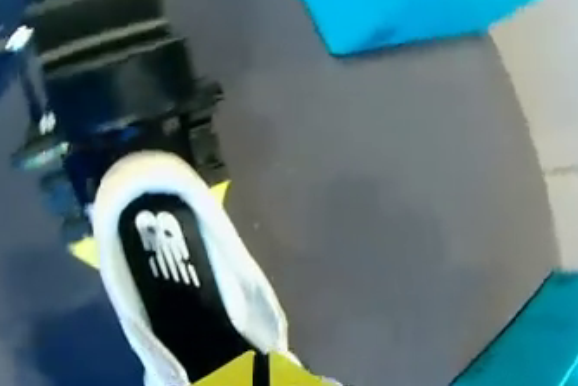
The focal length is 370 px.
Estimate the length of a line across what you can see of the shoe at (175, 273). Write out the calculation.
Physical span ≈ 8.7 cm
Opposite edges: (111, 300), (245, 246)
Apparent span = √((245 − 111)² + (300 − 246)²) = 144 px
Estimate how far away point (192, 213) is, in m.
0.25
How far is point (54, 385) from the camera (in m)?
0.25
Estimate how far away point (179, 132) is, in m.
0.23
